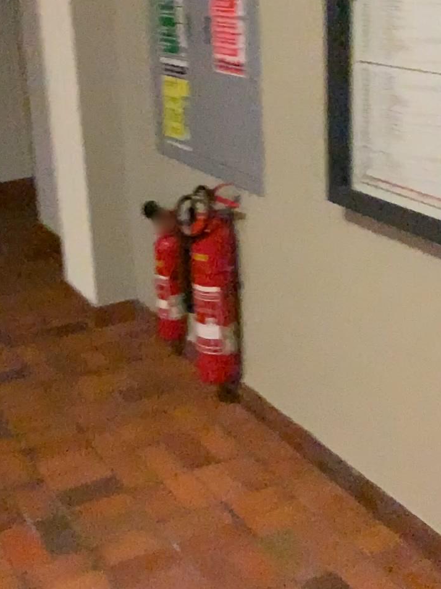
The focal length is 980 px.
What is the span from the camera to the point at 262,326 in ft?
10.4

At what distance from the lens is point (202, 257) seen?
3.24 metres

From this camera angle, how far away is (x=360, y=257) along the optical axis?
8.56ft

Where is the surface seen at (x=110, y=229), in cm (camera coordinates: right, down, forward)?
(-45, -27, 401)

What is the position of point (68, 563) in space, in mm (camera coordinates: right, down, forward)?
(-400, 704, 2619)

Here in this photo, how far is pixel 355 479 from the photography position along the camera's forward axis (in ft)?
9.47

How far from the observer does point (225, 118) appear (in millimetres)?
3112

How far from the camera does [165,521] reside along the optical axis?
279 cm

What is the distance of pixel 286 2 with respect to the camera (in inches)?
105

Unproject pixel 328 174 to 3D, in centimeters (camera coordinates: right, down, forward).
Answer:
(29, -33, 266)

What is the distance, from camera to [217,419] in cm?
334

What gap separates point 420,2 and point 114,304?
7.49ft

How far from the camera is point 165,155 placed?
11.9 feet
